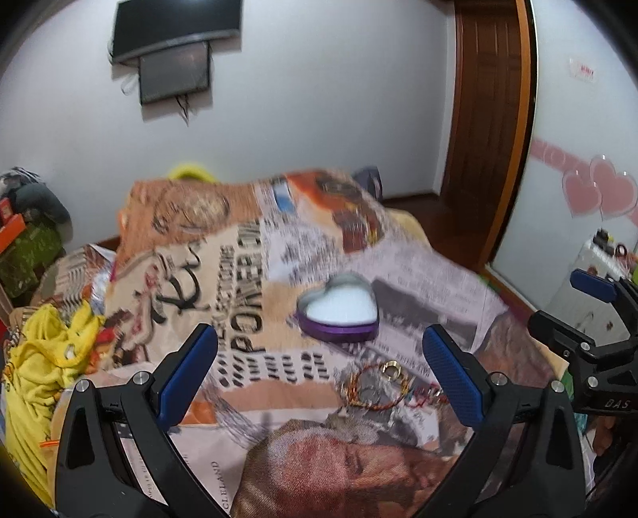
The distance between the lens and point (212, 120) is 1116 millimeters.
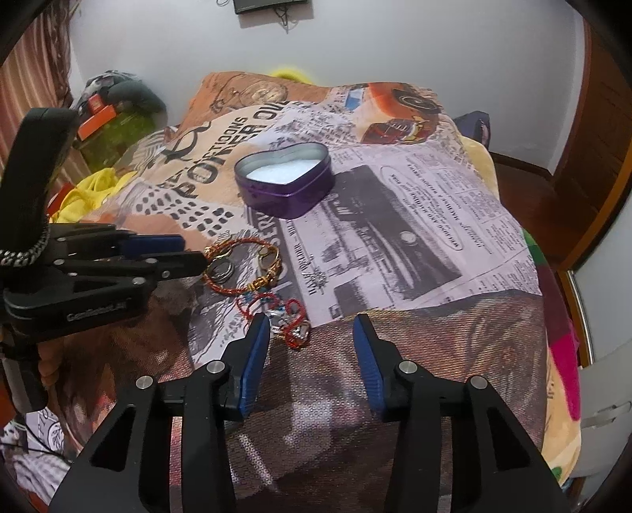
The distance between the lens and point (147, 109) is 1184 millimeters.
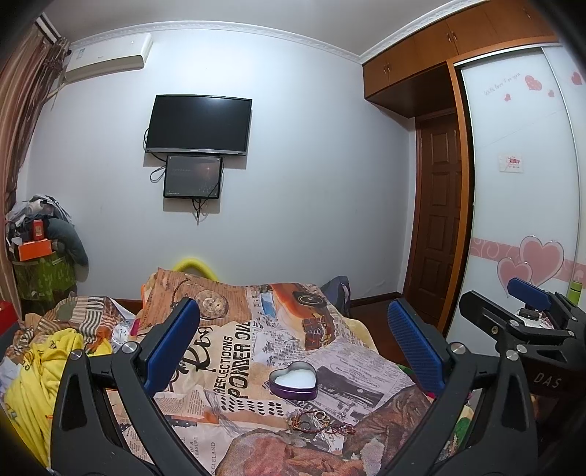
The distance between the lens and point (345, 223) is 1899 millimeters.
